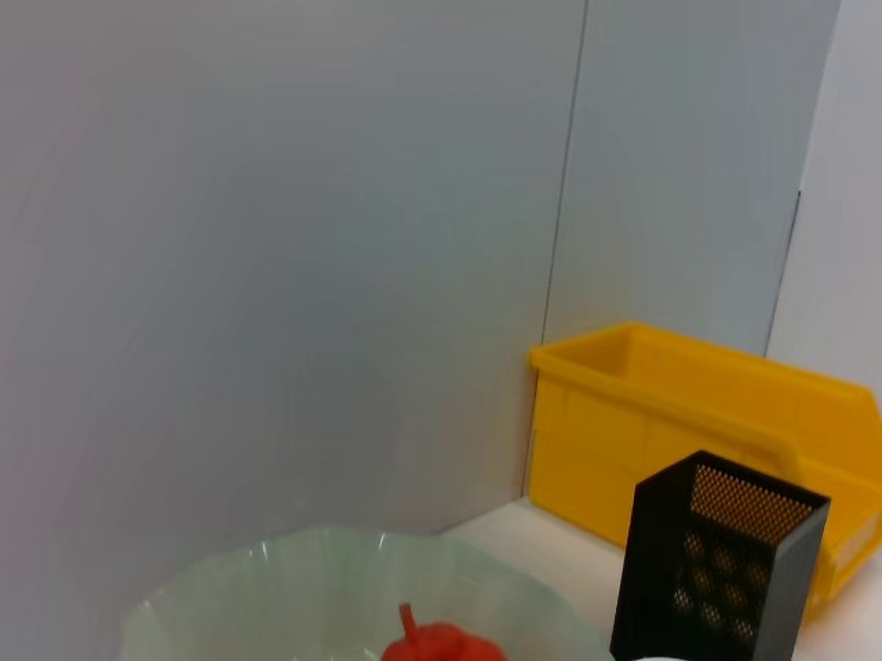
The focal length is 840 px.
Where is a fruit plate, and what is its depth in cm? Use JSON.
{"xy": [276, 594], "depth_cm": 42.7}
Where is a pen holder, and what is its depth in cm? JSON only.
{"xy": [717, 565], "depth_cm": 39.5}
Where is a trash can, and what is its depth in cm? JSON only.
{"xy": [662, 412], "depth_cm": 52.2}
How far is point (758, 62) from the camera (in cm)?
71.3
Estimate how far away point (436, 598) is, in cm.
44.1
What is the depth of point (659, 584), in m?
0.418
